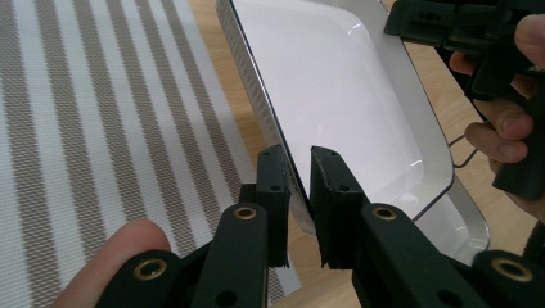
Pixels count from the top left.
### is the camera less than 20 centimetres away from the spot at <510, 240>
No

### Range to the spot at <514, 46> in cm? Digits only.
17.6

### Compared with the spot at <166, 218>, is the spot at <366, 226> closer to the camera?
Yes

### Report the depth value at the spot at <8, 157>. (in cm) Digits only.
14.7

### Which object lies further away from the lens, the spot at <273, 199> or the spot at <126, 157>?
spot at <126, 157>

